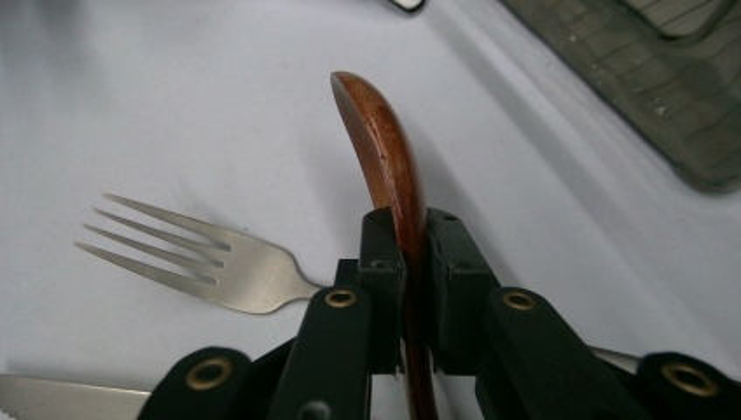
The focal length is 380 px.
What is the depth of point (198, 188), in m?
0.140
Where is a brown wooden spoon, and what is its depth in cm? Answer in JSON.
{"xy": [369, 118], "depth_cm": 8.8}
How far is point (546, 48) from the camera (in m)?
0.141
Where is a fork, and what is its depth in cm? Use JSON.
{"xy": [250, 279], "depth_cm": 12.0}
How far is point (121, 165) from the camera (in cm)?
15.0
